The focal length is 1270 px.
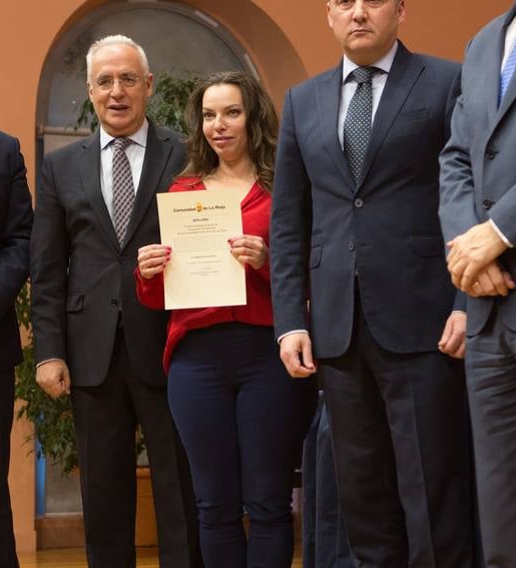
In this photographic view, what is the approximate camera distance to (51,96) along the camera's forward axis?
21.6ft

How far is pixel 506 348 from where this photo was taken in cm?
239

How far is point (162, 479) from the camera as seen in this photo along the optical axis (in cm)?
330

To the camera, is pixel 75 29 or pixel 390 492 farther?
pixel 75 29

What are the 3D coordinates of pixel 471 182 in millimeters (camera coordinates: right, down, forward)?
(425, -202, 2540)

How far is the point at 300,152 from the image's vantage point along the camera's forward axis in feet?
9.63

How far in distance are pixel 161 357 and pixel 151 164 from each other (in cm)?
51

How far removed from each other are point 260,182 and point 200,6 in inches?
153

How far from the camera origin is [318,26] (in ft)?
21.9

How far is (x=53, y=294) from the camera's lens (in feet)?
11.0

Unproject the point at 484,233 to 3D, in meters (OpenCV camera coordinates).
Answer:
(0.42, -0.09, 2.36)

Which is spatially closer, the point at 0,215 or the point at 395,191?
the point at 395,191

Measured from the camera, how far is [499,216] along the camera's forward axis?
2333 mm

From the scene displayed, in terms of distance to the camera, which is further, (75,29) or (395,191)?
(75,29)

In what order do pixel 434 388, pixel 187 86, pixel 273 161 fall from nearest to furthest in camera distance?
pixel 434 388 → pixel 273 161 → pixel 187 86

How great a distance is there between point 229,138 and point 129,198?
338 millimetres

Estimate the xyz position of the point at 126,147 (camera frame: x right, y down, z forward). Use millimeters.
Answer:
(-350, -363, 3384)

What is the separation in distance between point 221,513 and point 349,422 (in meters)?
0.46

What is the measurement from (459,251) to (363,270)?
38cm

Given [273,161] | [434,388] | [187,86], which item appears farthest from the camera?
[187,86]

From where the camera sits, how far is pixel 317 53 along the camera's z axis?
6.67 metres

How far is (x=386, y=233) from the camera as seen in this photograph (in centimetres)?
276

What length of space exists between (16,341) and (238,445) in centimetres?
82
